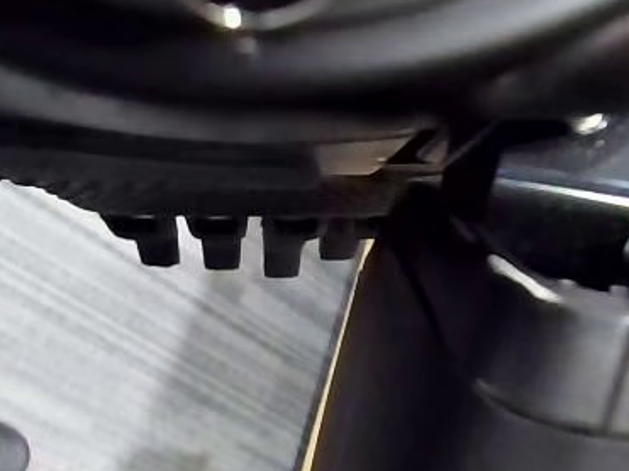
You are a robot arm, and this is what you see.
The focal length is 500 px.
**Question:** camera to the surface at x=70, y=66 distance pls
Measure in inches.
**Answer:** 1.9 in

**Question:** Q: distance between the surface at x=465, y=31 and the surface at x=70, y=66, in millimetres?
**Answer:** 35 mm

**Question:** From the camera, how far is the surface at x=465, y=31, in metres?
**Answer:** 0.047 m

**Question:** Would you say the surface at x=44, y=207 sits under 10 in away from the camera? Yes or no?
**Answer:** No

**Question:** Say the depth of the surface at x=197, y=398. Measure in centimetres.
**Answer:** 58.8 cm

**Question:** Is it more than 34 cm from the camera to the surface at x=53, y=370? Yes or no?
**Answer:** Yes

